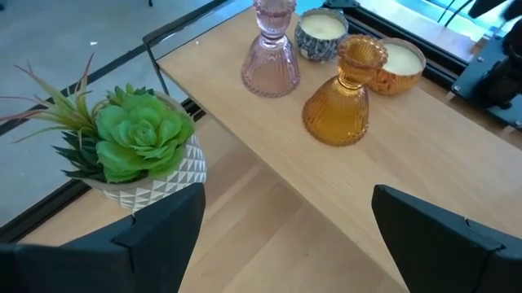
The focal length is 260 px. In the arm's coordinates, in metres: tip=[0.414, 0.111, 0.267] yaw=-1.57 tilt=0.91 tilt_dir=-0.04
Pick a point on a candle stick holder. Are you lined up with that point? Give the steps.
Candle stick holder: at (336, 107)
Going straight down, the gripper lands at: (259, 276)
Gap right in the picture ~ 0.063 m
Gap up in the picture ~ 0.124 m
Picture right, in the arm's axes = (cos(yaw), sin(yaw)) = (cos(-1.57), sin(-1.57)) = (0.001, -1.000)
Picture up, in the arm's axes = (-sin(yaw), cos(yaw)) = (1.000, 0.001)
Move = gap right * picture right + gap up * picture up = 0.063 * (0.001, -1.000) + 0.124 * (1.000, 0.001) = (0.124, -0.063) m
Target = tip + move = (0.414, 0.111) + (0.124, -0.063) = (0.538, 0.048) m
Distance to move = sqrt(0.124**2 + (-0.063)**2) = 0.139 m
Lined up (within 0.02 m)? 0.139 >= 0.02, so no
